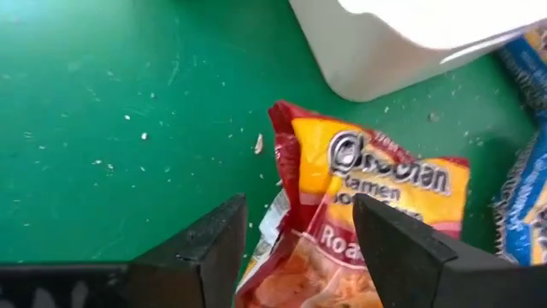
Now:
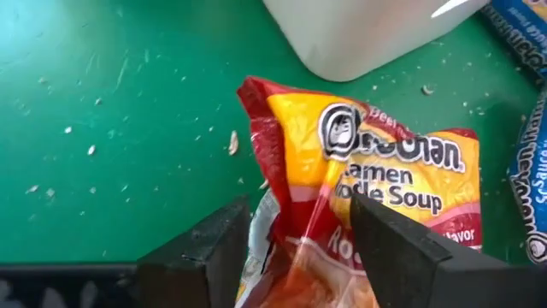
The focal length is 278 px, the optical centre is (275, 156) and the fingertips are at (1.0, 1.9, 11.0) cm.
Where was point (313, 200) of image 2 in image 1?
[316, 205]
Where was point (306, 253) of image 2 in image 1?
[305, 244]
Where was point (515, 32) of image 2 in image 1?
[523, 74]
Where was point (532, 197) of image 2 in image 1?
[506, 224]
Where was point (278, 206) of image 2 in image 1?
[289, 204]
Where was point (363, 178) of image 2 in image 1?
[360, 191]
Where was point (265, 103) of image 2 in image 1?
[289, 123]
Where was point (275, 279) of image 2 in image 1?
[280, 260]
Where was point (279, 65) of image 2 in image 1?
[305, 79]
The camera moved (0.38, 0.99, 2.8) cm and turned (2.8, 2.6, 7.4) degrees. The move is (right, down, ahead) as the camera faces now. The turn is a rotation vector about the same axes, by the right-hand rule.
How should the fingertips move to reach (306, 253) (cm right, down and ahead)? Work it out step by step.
In image 1: (305, 244)
Lens distortion: small
Without the rotation = (305, 244) rotated by (-2.8, -2.6, -7.4) degrees = (305, 255)
Disparity in y = 255 - 253 = 2 px, too small to triangulate
Depth ≈ 9.3 cm
Right of the camera = (x - centre x) * depth / focal length = (306 - 275) * 9.3 / 278 = 1.0 cm
Down from the camera = (y - centre y) * depth / focal length = (253 - 156) * 9.3 / 278 = 3.2 cm
Offset = (right, down, depth) - fingertips = (1.0, 3.2, 9.3) - (1.0, 1.9, 11.0) = (0.0, 1.3, -1.7) cm
Between the fingers? yes
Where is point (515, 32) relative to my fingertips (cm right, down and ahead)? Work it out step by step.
In image 1: (523, 74)
Lens distortion: small
Without the rotation = (523, 74) rotated by (-2.8, -2.6, -7.4) degrees = (487, 63)
Disparity in y = 63 - 32 = 31 px
Pixels from centre = 63 - 156 = -93 px
Depth = (focal length * move down - pixels from centre * move ahead) / disparity = (278 * 0.99 - (-93) * 2.8) / 31 = (275.22 - (-260.4)) / 31 = 535.62 / 31 = 17.3 cm
Right of the camera ≈ 15.1 cm
Down from the camera ≈ -7.8 cm
Offset = (right, down, depth) - fingertips = (15.1, -7.8, 17.3) - (1.0, 1.9, 11.0) = (14.1, -9.7, 6.3) cm
Between the fingers? no
